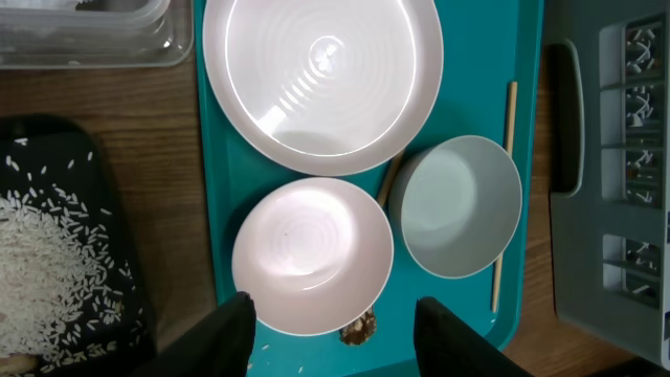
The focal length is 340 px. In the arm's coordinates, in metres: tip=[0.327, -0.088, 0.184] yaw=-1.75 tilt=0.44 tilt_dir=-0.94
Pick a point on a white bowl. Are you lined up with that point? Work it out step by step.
White bowl: at (325, 66)
Going straight down, the gripper lands at: (266, 206)
Error right in the picture: about 0.050 m
Error up in the picture: about 0.106 m
Picture right, in the arm's axes = (cos(yaw), sin(yaw)) = (cos(-1.75), sin(-1.75)) = (-0.178, -0.984)
Picture up, in the arm's axes = (-sin(yaw), cos(yaw)) = (0.984, -0.178)
Move = error right * picture right + error up * picture up = 0.050 * (-0.178, -0.984) + 0.106 * (0.984, -0.178) = (0.095, -0.068) m
New position = tip + move = (0.327, -0.088) + (0.095, -0.068) = (0.422, -0.156) m
Length of the move = sqrt(0.095^2 + (-0.068)^2) = 0.117 m
Lined up (within 0.02 m)? 0.117 >= 0.02, so no
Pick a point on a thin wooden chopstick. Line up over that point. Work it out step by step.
Thin wooden chopstick: at (513, 88)
Going straight down, the gripper lands at: (266, 206)
Error right in the picture: about 0.239 m
Error up in the picture: about 0.099 m
Picture right, in the arm's axes = (cos(yaw), sin(yaw)) = (cos(-1.75), sin(-1.75)) = (-0.178, -0.984)
Picture up, in the arm's axes = (-sin(yaw), cos(yaw)) = (0.984, -0.178)
Move = error right * picture right + error up * picture up = 0.239 * (-0.178, -0.984) + 0.099 * (0.984, -0.178) = (0.055, -0.253) m
New position = tip + move = (0.327, -0.088) + (0.055, -0.253) = (0.382, -0.341) m
Length of the move = sqrt(0.055^2 + (-0.253)^2) = 0.259 m
Lined up to begin with (within 0.02 m)? 0.259 >= 0.02, so no
